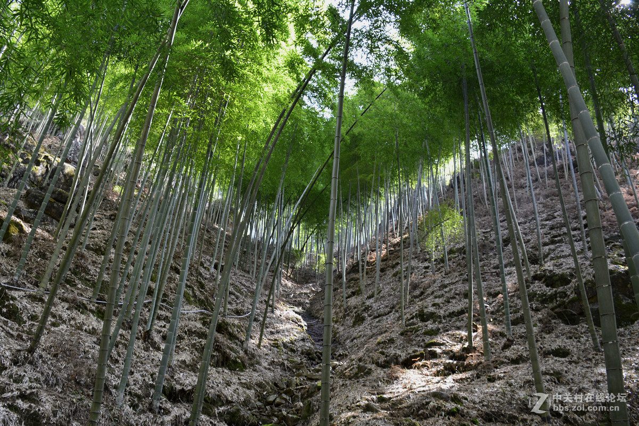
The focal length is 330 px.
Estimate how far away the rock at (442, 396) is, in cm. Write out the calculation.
Endpoints: (431, 392), (450, 398)
True size ≈ 19.6 cm
Apparent size = √((450 - 431)² + (398 - 392)²) = 20 px
Depth = focal length · true size / apparent size = 330 · 19.6 / 20 = 323.4 cm
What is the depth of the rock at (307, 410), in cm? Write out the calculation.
Endpoints: (309, 399), (304, 419)
True size ≈ 24.0 cm
Apparent size = √((309 - 304)² + (419 - 399)²) = 21 px
Depth = focal length · true size / apparent size = 330 · 24.0 / 21 = 377.1 cm
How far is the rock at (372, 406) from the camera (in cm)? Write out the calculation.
Endpoints: (362, 407), (380, 409)
True size ≈ 18.2 cm
Apparent size = √((380 - 362)² + (409 - 407)²) = 18 px
Depth = focal length · true size / apparent size = 330 · 18.2 / 18 = 333.7 cm
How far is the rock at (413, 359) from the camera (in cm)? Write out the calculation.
Endpoints: (402, 366), (425, 351)
True size ≈ 38.6 cm
Apparent size = √((425 - 402)² + (366 - 351)²) = 27 px
Depth = focal length · true size / apparent size = 330 · 38.6 / 27 = 471.8 cm
